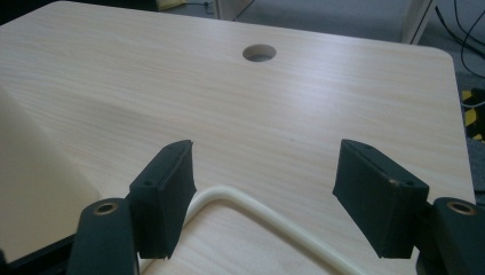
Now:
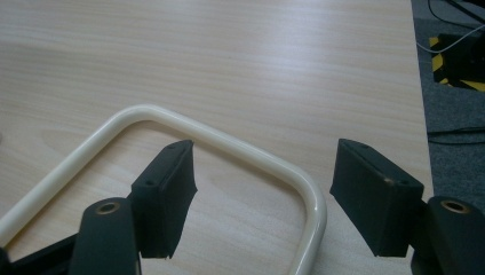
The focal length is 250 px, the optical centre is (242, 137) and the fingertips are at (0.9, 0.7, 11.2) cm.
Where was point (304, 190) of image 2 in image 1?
out of view
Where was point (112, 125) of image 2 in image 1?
[198, 202]
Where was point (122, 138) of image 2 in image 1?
[203, 212]
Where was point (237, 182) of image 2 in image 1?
[305, 272]
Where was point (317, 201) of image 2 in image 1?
out of view
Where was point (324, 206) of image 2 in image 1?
out of view
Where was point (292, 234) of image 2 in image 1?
out of view
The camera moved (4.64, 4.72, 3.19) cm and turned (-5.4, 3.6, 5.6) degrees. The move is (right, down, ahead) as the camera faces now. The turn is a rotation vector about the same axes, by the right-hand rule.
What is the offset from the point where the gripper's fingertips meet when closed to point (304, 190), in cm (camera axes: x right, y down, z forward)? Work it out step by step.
Same point in image 1: out of view, so can't triangulate
Depth by eye ≈ 14.3 cm
Right of the camera = (x - centre x) · depth / focal length = (304 - 242) · 14.3 / 250 = 3.5 cm
Down from the camera = (y - centre y) · depth / focal length = (190 - 137) · 14.3 / 250 = 3.0 cm
Offset = (right, down, depth) - fingertips = (3.5, 3.0, 14.3) - (0.9, 0.7, 11.2) = (2.6, 2.3, 3.1) cm
Between the fingers? no
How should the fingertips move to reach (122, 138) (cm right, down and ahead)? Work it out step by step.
Same point in image 1: (203, 212)
Lens distortion: small
With the camera's turn undone = (203, 212) rotated by (5.4, -3.6, -5.6) degrees = (194, 192)
Parallax in x = 194 - 122 = 72 px
Pixels from centre = 194 - 242 = -48 px
Depth = (focal length · move right - pixels from centre · move ahead) / parallax = (250 · 4.64 - (-48) · 3.19) / 72 = (1160 - (-153.12)) / 72 = 1313.12 / 72 = 18.2 cm
Right of the camera = (x - centre x) · depth / focal length = (122 - 242) · 18.2 / 250 = -8.7 cm
Down from the camera = (y - centre y) · depth / focal length = (138 - 137) · 18.2 / 250 = 0.1 cm
Offset = (right, down, depth) - fingertips = (-8.7, 0.1, 18.2) - (0.9, 0.7, 11.2) = (-9.6, -0.6, 7.0) cm
Between the fingers? no
